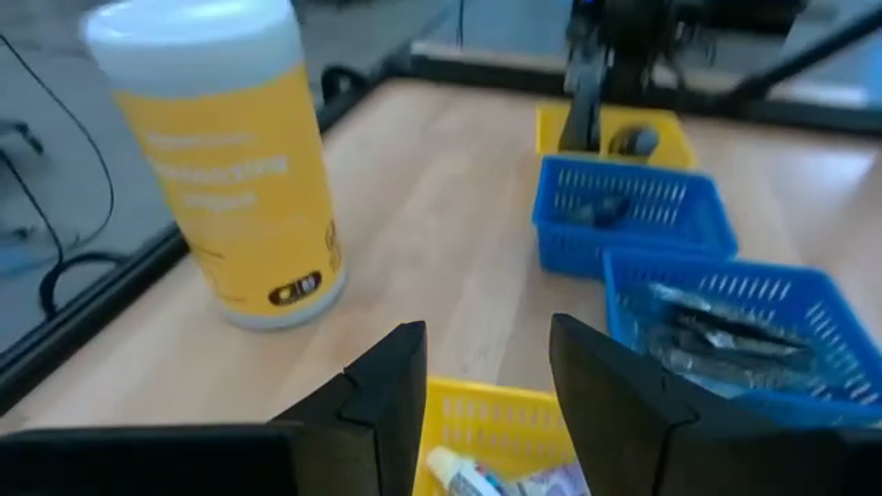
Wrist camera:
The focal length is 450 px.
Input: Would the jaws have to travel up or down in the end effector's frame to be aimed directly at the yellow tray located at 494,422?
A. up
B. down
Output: B.
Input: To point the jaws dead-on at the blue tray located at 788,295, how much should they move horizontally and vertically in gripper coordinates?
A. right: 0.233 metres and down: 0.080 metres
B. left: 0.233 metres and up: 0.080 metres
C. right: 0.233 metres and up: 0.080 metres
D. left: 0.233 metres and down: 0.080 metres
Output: A.
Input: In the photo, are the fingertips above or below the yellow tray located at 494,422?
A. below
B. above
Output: B.
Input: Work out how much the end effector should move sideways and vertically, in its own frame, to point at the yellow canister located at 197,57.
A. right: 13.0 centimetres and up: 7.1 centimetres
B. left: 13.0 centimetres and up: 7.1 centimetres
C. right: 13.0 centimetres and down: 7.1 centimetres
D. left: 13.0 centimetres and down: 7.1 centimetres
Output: B.
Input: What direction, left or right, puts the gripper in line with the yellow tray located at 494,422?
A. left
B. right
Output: B.
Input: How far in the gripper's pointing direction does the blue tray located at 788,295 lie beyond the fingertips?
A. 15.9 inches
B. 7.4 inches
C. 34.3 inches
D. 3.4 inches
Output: B.
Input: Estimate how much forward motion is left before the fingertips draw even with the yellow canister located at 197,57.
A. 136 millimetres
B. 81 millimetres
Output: A.
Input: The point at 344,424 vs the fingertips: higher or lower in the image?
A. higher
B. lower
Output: B.
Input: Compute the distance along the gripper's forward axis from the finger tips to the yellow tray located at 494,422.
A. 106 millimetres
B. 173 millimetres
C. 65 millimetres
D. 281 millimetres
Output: A.
